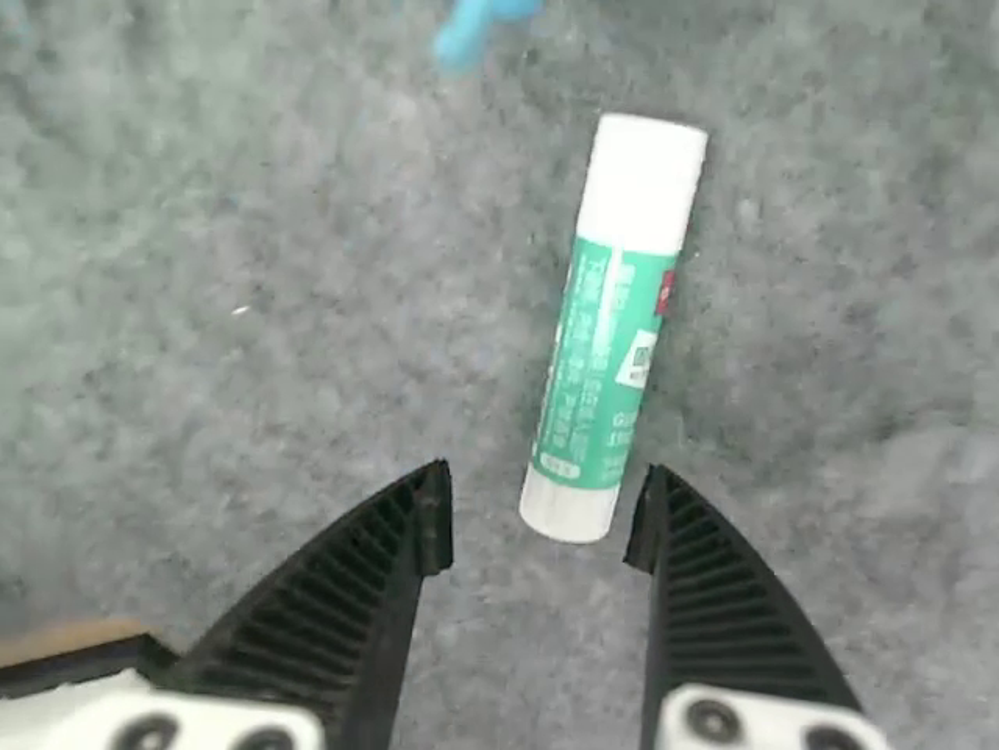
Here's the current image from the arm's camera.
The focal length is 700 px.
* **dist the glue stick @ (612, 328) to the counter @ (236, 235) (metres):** 0.077
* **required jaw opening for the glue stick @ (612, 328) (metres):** 0.020
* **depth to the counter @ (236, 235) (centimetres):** 14.1
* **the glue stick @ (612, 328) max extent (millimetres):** 88
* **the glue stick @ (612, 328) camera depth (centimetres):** 13.6
